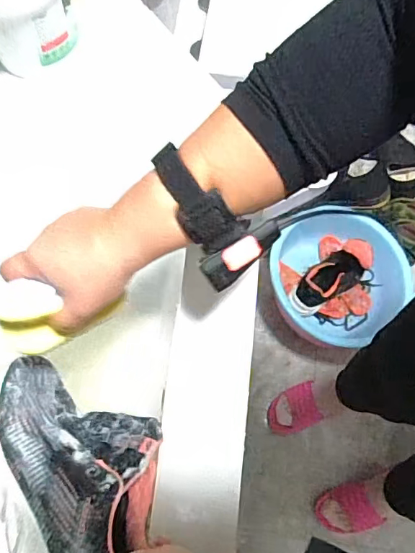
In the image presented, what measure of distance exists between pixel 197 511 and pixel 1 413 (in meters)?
0.191

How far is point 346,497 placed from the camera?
111.5 cm

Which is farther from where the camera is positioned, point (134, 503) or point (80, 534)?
point (134, 503)

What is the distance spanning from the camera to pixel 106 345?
584 millimetres

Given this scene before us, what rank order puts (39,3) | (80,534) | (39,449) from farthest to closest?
1. (39,3)
2. (39,449)
3. (80,534)

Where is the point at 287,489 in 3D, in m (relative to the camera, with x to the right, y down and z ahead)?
(0.195, 0.524, 1.156)

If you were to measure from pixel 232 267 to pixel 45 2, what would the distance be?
0.364 meters

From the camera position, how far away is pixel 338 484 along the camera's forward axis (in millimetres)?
1183

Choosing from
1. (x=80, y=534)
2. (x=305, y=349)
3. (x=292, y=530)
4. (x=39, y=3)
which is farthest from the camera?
(x=305, y=349)

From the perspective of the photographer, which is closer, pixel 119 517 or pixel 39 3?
pixel 119 517

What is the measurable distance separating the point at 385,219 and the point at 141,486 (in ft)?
3.498

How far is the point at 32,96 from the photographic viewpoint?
0.605m

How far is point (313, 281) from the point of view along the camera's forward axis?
1.186m

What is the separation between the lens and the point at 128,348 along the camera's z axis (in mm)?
591

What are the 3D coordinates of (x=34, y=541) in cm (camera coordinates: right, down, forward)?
(-13.6, 20.9, 36.5)

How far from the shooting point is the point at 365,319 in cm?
123.9

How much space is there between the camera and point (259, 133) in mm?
326

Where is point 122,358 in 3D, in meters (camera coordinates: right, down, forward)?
(-0.105, 0.102, 0.587)

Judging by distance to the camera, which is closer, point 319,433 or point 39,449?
point 39,449

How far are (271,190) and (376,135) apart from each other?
7.6cm

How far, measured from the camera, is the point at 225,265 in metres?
0.382

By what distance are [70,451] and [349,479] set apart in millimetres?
992

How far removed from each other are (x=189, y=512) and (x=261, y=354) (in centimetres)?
87.9
